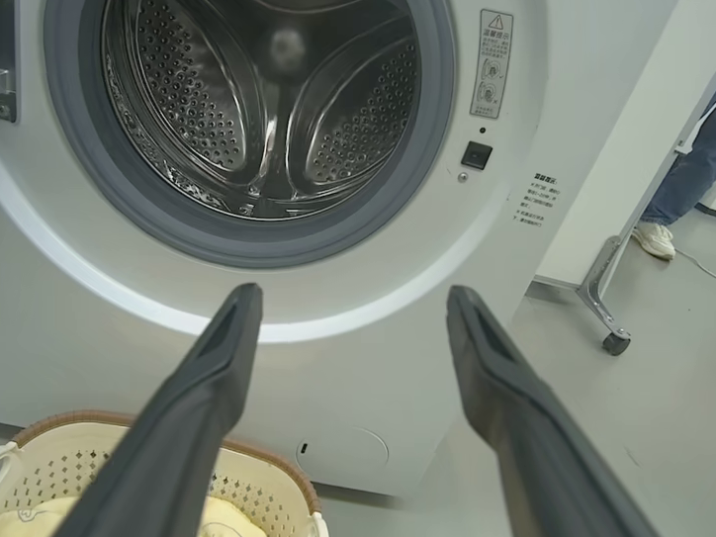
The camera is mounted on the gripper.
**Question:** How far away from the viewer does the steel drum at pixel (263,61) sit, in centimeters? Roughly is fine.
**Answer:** 40 cm from the camera.

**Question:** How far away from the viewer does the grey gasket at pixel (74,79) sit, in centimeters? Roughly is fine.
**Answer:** 36 cm from the camera.

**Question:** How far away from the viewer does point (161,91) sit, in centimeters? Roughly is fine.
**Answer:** 41 cm from the camera.

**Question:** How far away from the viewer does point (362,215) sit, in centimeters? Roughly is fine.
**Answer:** 44 cm from the camera.

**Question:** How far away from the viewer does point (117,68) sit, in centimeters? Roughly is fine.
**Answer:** 38 cm from the camera.

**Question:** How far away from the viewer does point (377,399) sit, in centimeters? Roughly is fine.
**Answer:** 53 cm from the camera.

